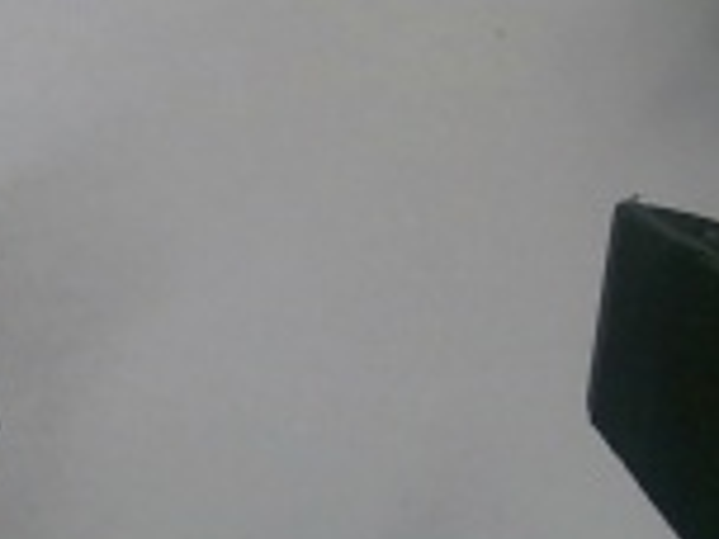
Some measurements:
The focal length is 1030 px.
<question>What's the depth to the spot at (96, 342)?</question>
<answer>16.9cm.</answer>
<question>If you measured from the camera, would the spot at (338, 494) or the spot at (475, 333) be closer?</question>
<answer>The spot at (338, 494).</answer>
<question>depth from camera for the spot at (111, 229)</question>
<answer>17.9cm.</answer>
<question>Is the camera more than 10cm away from the spot at (54, 153)? Reply YES or NO.</question>
<answer>YES.</answer>
<question>Work out how far the spot at (513, 342) is from the camera's viewpoint.</question>
<answer>22.6cm.</answer>
<question>Depth of the spot at (191, 229) from the viewer?</question>
<answer>19.0cm.</answer>
